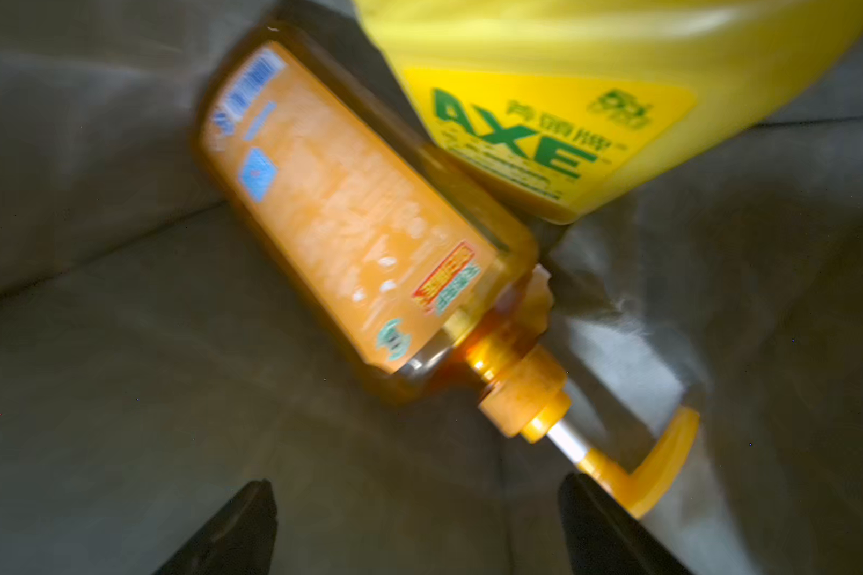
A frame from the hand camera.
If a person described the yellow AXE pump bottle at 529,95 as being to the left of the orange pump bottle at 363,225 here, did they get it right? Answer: no
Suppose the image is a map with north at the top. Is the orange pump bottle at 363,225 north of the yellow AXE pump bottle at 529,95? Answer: no
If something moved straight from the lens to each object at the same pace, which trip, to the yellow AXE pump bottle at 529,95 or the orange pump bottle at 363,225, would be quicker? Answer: the yellow AXE pump bottle
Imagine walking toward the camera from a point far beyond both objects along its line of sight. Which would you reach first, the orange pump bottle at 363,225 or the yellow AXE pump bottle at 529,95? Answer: the orange pump bottle
